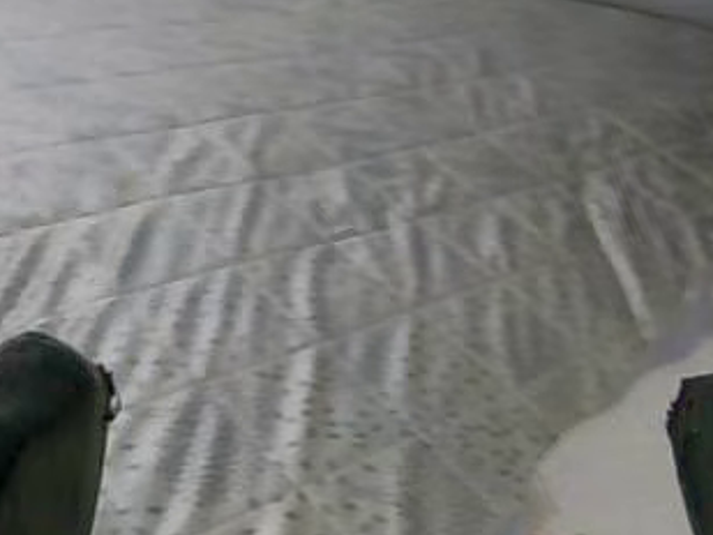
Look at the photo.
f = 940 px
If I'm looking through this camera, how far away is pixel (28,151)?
approx. 76.4 cm

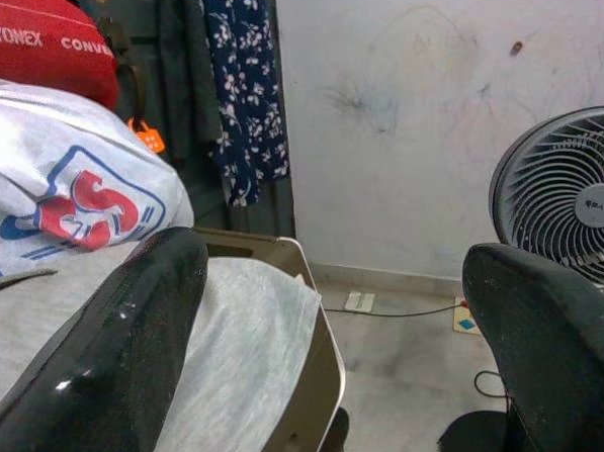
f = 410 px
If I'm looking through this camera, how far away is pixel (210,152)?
approx. 100.0 cm

